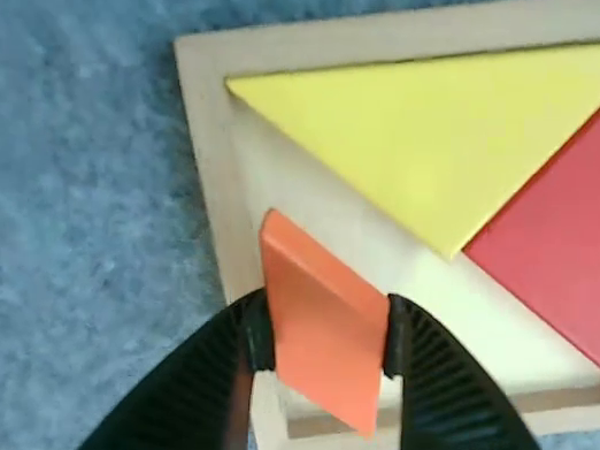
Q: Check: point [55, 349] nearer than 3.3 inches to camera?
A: No
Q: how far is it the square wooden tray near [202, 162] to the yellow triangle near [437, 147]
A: I'd say 2.1 inches.
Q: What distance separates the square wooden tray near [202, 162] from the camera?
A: Approximately 4.7 inches.
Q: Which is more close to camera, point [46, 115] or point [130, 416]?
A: Pretty sure it's point [130, 416].
